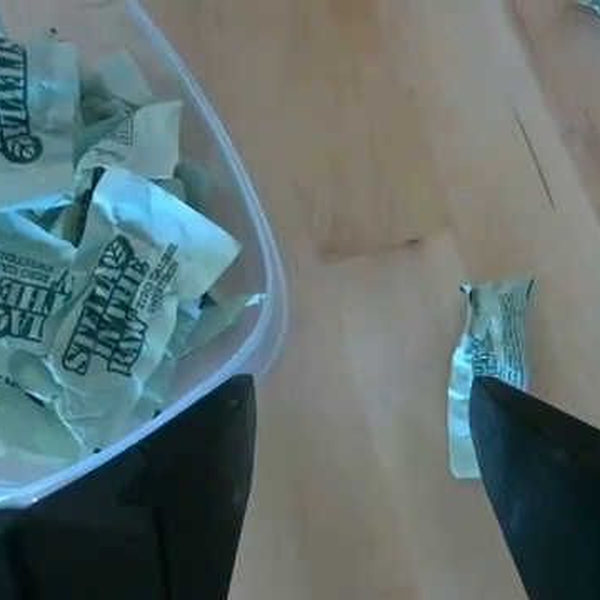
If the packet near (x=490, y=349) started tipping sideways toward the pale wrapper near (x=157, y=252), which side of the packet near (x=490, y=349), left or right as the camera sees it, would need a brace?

left

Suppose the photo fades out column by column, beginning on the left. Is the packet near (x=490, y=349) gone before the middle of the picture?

no

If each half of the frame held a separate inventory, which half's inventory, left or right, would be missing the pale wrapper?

right

